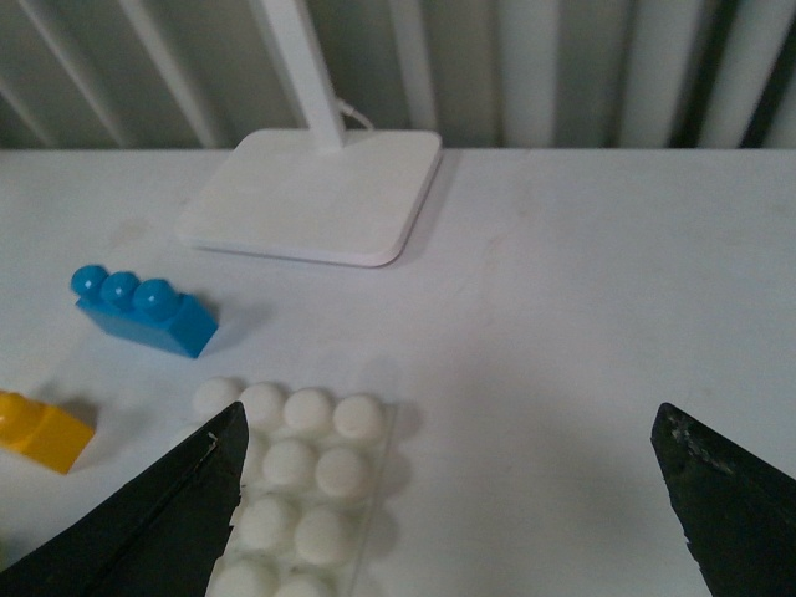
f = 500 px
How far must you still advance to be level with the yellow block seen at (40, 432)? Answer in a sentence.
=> Depth-wise, along the approach, the yellow block seen at (40, 432) lies in front of the fingers by 149 mm.
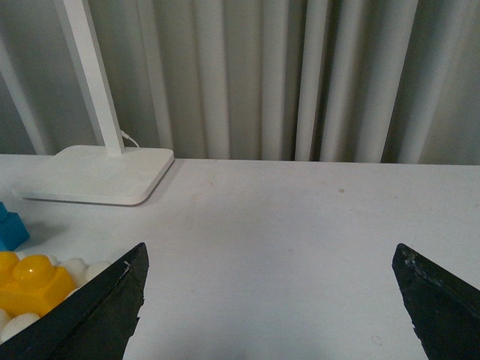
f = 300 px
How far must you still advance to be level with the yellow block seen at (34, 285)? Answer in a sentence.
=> Depth-wise, along the approach, the yellow block seen at (34, 285) lies in front of the fingers by 80 mm.
